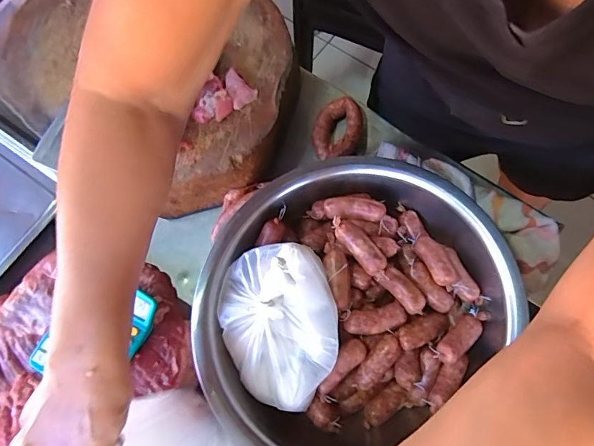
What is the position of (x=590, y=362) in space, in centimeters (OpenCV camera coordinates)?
(16.3, 7.7, 21.6)

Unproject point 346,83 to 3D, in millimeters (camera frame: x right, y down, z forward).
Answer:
(185, -498, 1507)

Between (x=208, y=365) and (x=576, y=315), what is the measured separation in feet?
1.305

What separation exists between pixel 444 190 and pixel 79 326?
0.412 metres

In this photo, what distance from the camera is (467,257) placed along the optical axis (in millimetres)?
552

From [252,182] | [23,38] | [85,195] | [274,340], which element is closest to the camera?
[85,195]

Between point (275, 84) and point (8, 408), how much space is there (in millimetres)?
555

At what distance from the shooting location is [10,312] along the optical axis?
63.9 centimetres

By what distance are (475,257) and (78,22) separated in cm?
71.1

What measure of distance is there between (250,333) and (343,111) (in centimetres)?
38.3

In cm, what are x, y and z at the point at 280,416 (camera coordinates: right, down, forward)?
(-2.1, 28.9, 63.8)

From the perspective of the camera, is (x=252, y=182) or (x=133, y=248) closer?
(x=133, y=248)

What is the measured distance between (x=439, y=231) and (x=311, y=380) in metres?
0.262

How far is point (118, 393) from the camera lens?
0.376 metres

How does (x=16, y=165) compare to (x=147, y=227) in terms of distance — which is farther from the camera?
(x=16, y=165)

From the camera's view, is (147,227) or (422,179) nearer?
(147,227)

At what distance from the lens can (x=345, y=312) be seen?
528 millimetres

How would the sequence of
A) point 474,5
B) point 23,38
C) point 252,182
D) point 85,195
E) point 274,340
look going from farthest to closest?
1. point 23,38
2. point 252,182
3. point 274,340
4. point 85,195
5. point 474,5

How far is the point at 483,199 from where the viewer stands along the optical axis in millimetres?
567

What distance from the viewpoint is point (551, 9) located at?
0.223m

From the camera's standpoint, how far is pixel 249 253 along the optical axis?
0.538m

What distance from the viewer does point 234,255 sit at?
554mm

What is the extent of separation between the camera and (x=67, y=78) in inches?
27.62
